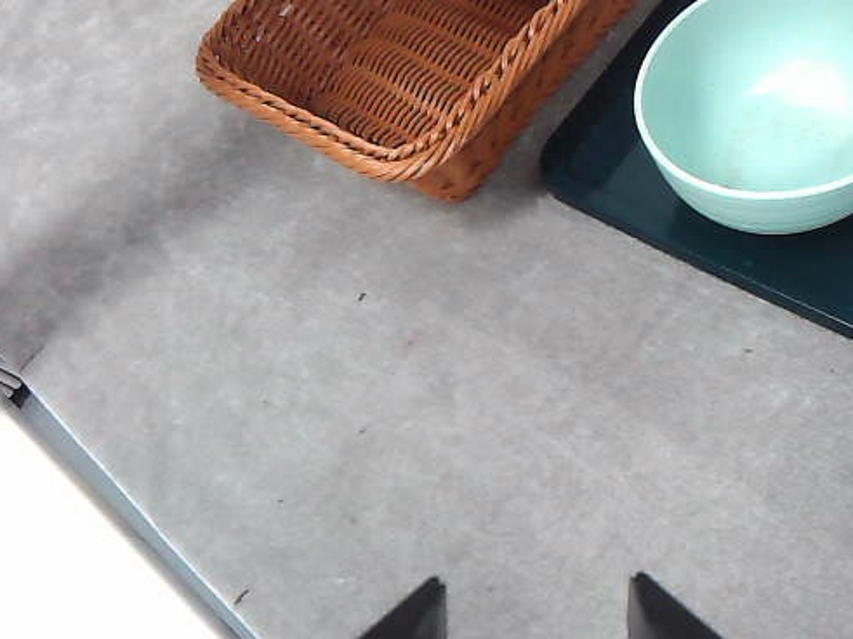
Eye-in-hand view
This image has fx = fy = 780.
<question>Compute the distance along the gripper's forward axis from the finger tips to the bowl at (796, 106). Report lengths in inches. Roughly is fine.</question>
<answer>11 in</answer>
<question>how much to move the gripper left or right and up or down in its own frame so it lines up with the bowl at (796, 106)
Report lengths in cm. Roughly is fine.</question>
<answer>right by 12 cm; up by 7 cm</answer>
